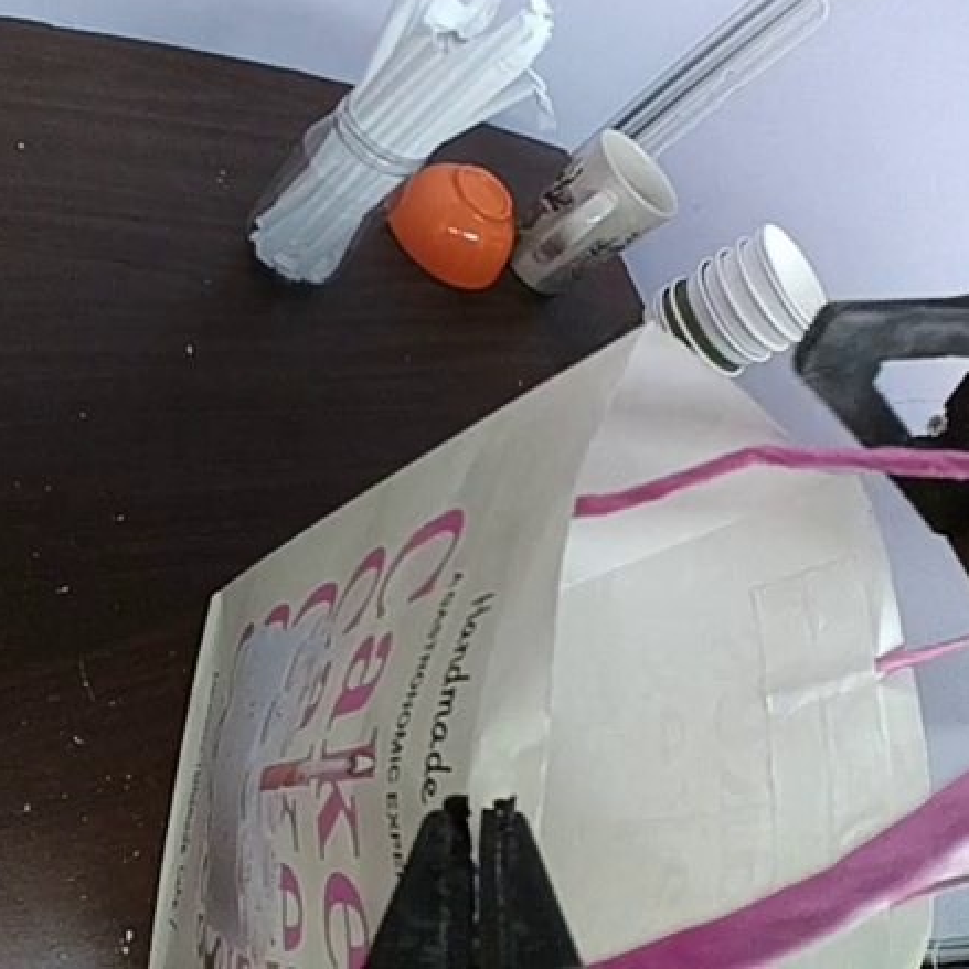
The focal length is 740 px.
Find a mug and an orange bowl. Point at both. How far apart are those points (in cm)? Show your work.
Mug: at (612, 195), depth ~ 54.6 cm
Orange bowl: at (451, 217), depth ~ 54.6 cm
Difference in the image plane ~ 12.7 cm
Depth difference = 54.6 - 54.6 = 0.0 cm
Distance = sqrt(difference in the image plane**2 + depth difference**2) = sqrt(12.7**2 + 0.0**2) = 12.7 cm
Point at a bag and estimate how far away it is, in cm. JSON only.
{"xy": [577, 639], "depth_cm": 20.1}
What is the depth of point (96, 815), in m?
0.272
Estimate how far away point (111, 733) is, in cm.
29.3
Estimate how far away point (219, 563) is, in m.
0.364
